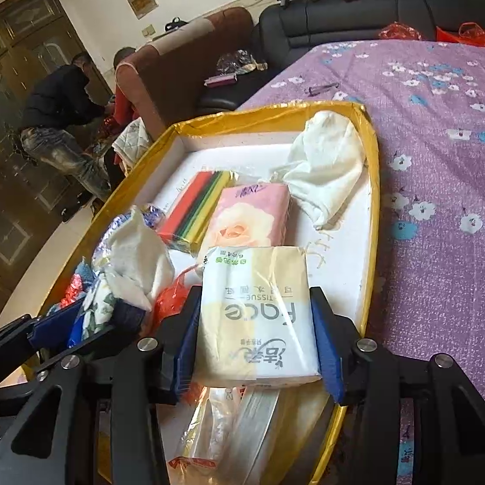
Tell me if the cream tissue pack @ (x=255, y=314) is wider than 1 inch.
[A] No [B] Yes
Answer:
[B] Yes
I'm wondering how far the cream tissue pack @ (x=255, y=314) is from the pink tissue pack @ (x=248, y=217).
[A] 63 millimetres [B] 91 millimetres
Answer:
[B] 91 millimetres
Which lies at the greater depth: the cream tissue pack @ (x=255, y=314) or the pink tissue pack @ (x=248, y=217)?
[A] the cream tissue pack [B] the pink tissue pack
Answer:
[B] the pink tissue pack
